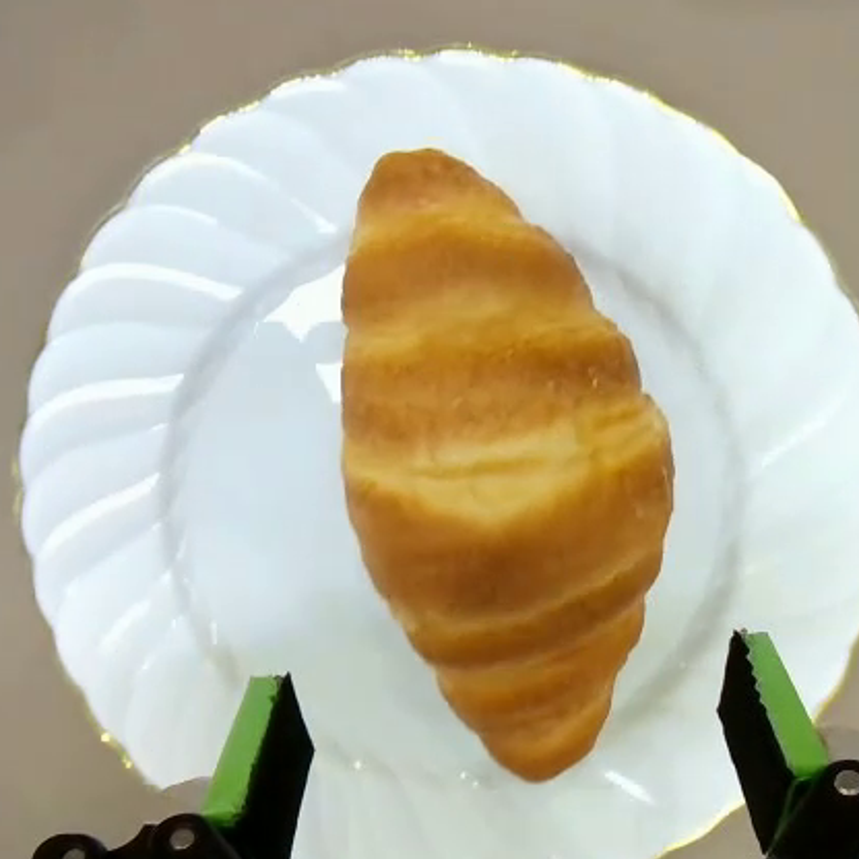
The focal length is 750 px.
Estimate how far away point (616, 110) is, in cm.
15.6
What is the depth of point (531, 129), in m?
0.158
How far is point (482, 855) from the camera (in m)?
0.197
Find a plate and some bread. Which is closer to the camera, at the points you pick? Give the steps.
Plate: pixel (120, 478), depth ≈ 17.9 cm
Bread: pixel (500, 457), depth ≈ 13.8 cm
Compare the depths: 13.8 < 17.9
Closer: bread
